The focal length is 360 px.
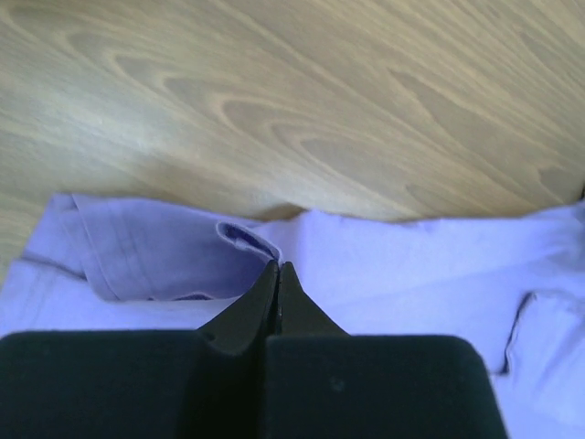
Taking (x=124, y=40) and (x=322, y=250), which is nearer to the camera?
(x=124, y=40)

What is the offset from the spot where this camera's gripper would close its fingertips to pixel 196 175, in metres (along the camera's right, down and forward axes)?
(-0.055, -0.049, 0.073)

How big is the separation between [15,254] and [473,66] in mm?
347

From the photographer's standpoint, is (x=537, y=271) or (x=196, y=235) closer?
(x=196, y=235)

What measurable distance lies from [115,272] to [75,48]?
124mm

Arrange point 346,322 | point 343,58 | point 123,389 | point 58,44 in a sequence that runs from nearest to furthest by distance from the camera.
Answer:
point 123,389 < point 58,44 < point 343,58 < point 346,322

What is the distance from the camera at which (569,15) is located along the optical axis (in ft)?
1.071

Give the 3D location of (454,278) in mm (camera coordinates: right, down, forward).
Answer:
(140, 48, 312)

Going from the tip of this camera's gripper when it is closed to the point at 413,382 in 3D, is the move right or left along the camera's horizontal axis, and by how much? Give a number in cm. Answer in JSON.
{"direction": "right", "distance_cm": 1.7}

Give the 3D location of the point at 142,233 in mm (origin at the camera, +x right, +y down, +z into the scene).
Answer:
(-90, 6, 211)

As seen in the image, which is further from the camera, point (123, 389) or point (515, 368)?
point (515, 368)

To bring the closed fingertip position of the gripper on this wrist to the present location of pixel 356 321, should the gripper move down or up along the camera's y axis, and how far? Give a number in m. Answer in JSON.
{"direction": "down", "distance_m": 0.058}

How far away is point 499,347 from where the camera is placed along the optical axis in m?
0.346

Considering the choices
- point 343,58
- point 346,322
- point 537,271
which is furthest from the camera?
point 537,271

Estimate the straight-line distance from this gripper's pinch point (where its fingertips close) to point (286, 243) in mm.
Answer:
96

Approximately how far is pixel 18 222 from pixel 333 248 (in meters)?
0.191

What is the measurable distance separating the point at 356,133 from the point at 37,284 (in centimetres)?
22.1

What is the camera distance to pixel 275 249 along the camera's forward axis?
0.235 m

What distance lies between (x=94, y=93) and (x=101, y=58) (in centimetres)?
2.0

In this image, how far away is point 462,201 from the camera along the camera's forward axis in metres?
0.306

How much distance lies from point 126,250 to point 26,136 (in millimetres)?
78

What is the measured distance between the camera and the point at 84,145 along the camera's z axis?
19.8 centimetres

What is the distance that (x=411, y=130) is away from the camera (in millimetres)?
278

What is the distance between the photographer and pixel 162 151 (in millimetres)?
213

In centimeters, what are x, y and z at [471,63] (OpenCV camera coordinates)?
(14.5, -13.2, 29.1)

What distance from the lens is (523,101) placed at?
0.319 meters

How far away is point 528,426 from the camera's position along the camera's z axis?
38.0 cm
